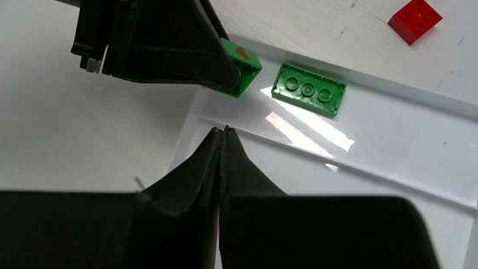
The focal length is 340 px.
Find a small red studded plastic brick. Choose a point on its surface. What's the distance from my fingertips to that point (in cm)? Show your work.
Where the fingertips would meet: pixel (223, 136), depth: about 14.9 cm
Small red studded plastic brick: pixel (415, 18), depth: about 30.8 cm
Ahead = object depth - fingertip depth = 30.8 - 14.9 = 15.9 cm
Right of the fingertips: about 17.1 cm
Down from the fingertips: about -9.1 cm
Straight-line distance = sqrt(ahead^2 + right^2 + down^2) = sqrt(15.9^2 + 17.1^2 + (-9.1)^2) = 25.1 cm
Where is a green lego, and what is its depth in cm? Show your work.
Location: (299, 87)
Edges: (276, 79), (340, 101)
Size in the image = sqrt((340 - 276)^2 + (101 - 79)^2) = 68 px
Physical size: about 6.3 cm
Distance from the camera = focal length * physical size / size in the image = 340 * 6.3 / 68 = 31.5 cm
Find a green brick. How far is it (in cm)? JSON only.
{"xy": [248, 63], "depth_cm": 23.0}
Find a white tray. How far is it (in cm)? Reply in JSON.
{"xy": [398, 140], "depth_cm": 30.4}
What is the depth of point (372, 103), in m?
0.314
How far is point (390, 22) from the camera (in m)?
0.326
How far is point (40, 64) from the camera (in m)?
0.375
